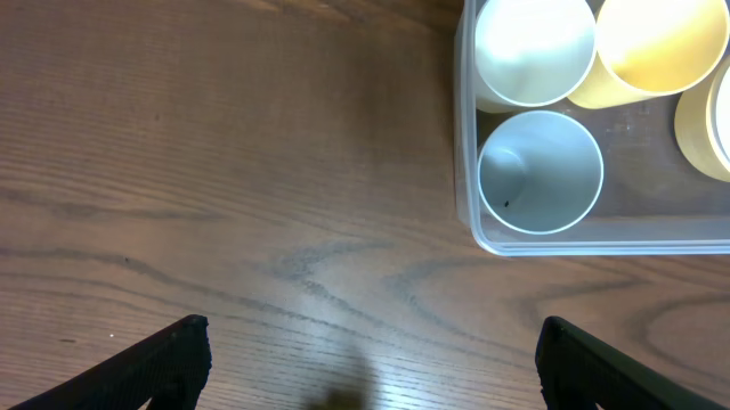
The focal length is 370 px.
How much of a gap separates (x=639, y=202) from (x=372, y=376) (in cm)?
27.0

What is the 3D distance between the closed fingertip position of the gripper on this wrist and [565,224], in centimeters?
18.9

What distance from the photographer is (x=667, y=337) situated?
1.026 ft

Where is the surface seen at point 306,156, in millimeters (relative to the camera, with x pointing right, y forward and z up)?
(-52, 315, 42)

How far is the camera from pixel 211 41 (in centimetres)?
31.4

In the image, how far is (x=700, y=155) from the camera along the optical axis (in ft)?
0.894

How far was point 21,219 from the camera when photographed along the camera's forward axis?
32.2 centimetres

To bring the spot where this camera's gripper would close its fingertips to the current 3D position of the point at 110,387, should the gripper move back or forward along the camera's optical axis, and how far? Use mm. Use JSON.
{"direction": "back", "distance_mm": 32}

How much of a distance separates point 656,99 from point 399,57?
216 millimetres

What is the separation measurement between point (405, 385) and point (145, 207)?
27.3 centimetres

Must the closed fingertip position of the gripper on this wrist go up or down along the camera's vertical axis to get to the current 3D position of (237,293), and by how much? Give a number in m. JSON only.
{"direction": "down", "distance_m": 0.042}

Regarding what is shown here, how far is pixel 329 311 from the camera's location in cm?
31.9

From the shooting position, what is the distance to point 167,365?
0.260 ft

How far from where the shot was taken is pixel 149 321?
1.058 feet

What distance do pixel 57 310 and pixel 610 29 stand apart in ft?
1.607

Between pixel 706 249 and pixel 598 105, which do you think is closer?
pixel 598 105

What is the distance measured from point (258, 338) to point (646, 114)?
0.379 metres

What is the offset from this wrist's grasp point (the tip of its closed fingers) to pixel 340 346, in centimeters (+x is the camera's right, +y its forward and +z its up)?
(-2.2, 22.4, -8.8)

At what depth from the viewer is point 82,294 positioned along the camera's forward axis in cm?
32.3

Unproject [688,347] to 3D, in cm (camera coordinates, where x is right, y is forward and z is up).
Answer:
(27.4, 31.3, -12.2)

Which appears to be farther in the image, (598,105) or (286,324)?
(286,324)

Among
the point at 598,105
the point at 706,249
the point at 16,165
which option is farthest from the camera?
the point at 16,165

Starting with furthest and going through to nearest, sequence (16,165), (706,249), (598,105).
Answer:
(16,165) > (706,249) > (598,105)

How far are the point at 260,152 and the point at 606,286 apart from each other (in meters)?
0.316

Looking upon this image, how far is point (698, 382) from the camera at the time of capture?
0.313 metres

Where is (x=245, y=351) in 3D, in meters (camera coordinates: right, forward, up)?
(-0.106, 0.321, -0.127)

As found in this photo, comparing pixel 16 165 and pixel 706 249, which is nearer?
pixel 706 249
